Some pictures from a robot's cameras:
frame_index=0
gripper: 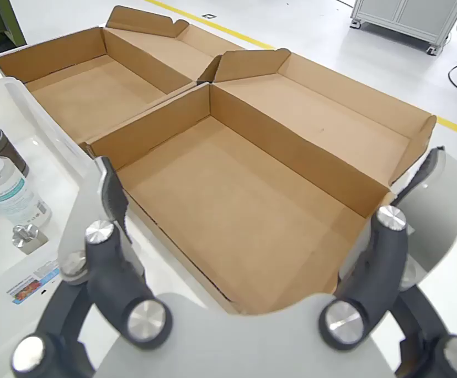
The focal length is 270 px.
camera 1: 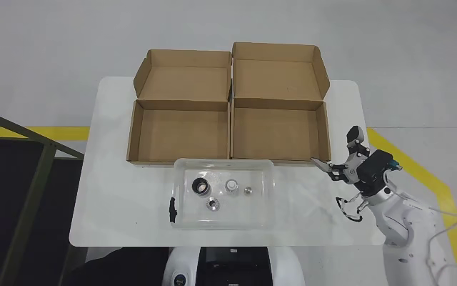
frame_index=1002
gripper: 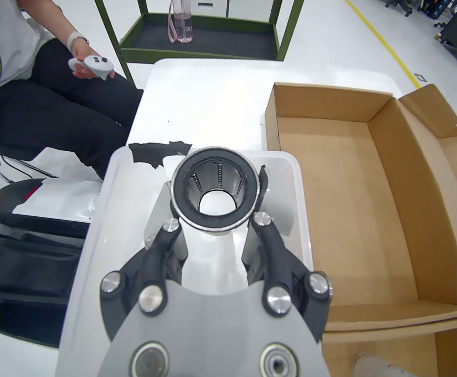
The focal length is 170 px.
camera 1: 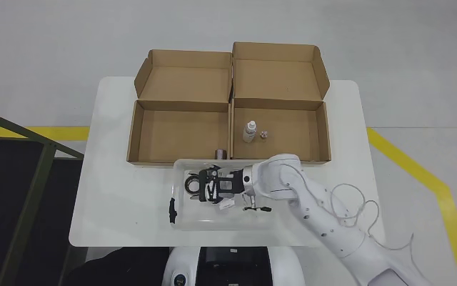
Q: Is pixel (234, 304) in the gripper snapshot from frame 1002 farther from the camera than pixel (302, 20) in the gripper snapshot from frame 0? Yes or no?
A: No.
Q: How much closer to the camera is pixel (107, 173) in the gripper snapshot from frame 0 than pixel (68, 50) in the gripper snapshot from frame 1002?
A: 310 mm.
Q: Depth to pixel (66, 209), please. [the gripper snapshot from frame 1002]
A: 462 mm.
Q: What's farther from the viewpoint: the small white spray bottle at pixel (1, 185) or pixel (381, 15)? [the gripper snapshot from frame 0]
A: Pixel (381, 15).
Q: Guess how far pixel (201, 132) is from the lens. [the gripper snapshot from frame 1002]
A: 309 mm.
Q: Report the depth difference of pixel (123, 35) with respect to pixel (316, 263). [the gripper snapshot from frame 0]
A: 210 mm.
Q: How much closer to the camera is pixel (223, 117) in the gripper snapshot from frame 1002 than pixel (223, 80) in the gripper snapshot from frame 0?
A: 108 mm.
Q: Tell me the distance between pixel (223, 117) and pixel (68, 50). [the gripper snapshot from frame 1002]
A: 487 mm.
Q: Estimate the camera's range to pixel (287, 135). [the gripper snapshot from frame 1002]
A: 302 mm.
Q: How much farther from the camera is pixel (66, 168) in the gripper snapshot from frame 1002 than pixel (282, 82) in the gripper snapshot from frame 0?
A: 369 mm.
